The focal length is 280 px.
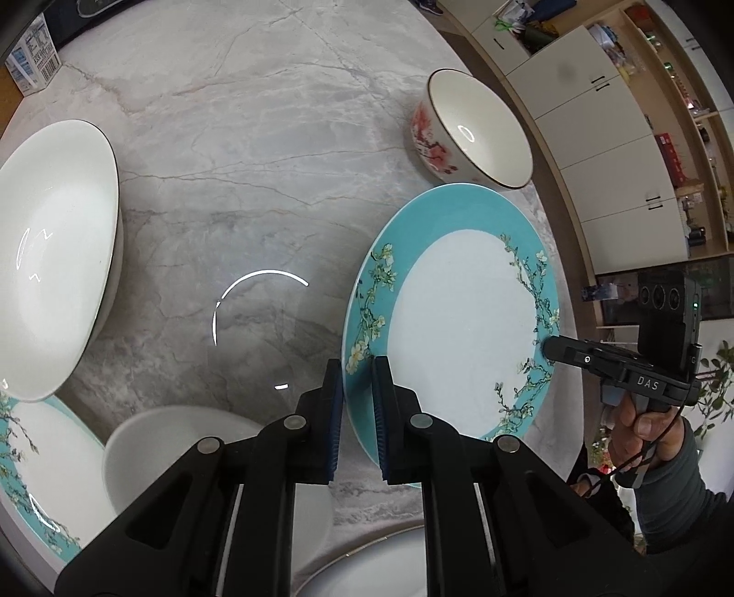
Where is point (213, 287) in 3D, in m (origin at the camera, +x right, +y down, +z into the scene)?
(-0.074, -0.004, 0.131)

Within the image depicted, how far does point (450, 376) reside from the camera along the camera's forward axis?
139 mm

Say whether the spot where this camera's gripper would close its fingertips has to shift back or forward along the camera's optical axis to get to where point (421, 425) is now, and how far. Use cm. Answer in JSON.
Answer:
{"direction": "back", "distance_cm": 6.1}

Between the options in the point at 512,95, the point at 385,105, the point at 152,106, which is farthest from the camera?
the point at 512,95

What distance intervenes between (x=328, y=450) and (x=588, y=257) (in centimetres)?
227.5

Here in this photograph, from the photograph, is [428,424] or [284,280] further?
[284,280]

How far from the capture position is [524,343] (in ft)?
0.53

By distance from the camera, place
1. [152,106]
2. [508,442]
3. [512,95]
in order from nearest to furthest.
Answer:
1. [508,442]
2. [152,106]
3. [512,95]

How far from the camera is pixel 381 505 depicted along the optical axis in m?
0.17

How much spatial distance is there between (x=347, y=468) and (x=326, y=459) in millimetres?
121

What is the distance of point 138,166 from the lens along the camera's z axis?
11.0cm

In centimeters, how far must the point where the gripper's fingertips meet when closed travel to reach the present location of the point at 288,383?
4.3

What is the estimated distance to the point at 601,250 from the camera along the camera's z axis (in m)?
1.52

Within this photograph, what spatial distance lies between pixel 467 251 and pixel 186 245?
0.15 meters

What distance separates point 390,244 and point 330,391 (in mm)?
65

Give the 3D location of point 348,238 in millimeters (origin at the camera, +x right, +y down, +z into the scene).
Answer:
(-6, -31, 154)

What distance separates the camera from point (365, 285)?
11.4cm

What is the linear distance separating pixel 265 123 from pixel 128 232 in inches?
3.85

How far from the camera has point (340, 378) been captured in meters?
0.10

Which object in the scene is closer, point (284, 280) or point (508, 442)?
point (508, 442)

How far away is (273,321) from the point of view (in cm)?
14.2

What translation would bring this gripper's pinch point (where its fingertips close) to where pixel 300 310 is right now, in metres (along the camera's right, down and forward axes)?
(-0.031, -0.027, 0.016)

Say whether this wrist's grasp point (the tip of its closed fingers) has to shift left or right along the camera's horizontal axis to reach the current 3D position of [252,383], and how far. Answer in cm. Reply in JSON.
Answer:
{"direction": "left", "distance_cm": 5.7}

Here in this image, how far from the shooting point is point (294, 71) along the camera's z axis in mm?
137

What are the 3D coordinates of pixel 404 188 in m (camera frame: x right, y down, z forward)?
(0.028, -0.065, 0.164)

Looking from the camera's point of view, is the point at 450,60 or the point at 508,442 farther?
the point at 450,60

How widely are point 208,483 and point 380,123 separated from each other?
0.19 metres
